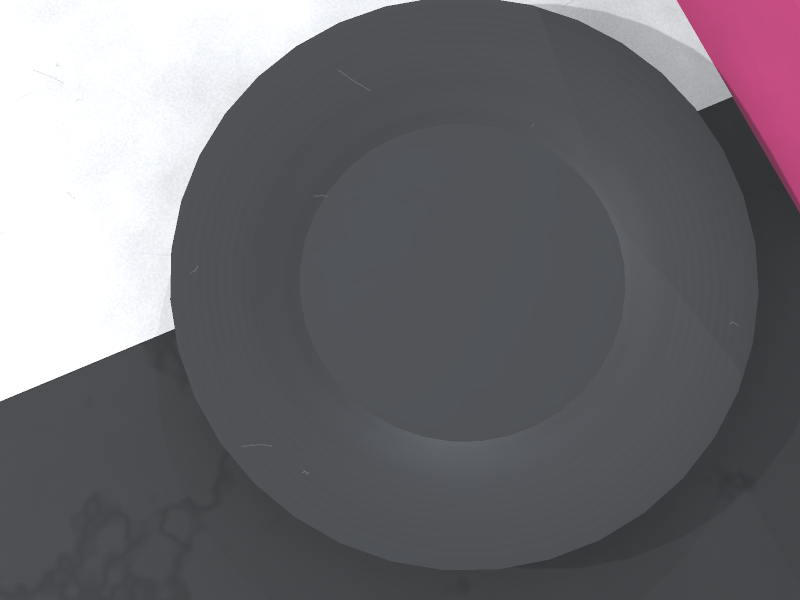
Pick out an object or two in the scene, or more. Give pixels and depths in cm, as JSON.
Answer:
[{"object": "plate", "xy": [464, 283], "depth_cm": 44.9}]

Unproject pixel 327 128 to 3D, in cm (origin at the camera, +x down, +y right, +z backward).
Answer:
(-5.5, -2.3, -45.4)

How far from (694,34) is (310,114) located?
0.428ft

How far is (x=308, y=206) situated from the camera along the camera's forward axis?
0.45 m

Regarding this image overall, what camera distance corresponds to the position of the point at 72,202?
0.46m

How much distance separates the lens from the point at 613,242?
452mm

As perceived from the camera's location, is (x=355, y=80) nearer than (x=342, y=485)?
No

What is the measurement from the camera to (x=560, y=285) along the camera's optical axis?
0.45 meters

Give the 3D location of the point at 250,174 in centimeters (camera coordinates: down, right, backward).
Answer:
(-3.9, -4.7, -44.8)

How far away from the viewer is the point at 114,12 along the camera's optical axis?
47.2 cm

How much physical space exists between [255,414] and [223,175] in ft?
0.25

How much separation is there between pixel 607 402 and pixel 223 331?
0.12m

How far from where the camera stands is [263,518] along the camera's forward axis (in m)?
0.44

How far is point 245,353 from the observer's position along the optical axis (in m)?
0.44

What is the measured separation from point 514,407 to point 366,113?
105 millimetres

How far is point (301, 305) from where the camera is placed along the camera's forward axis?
1.468ft
